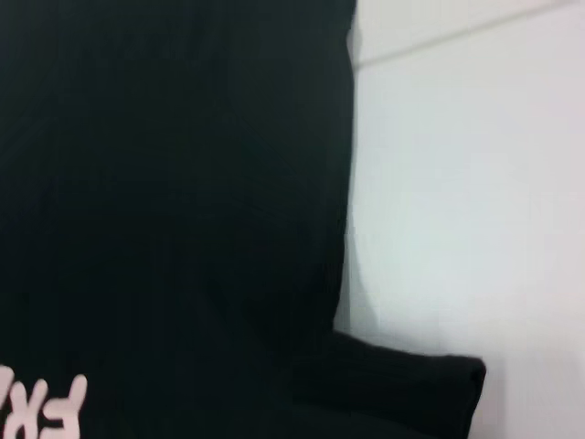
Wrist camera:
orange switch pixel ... No orange switch visible.
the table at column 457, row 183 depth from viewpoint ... 31.2 centimetres.
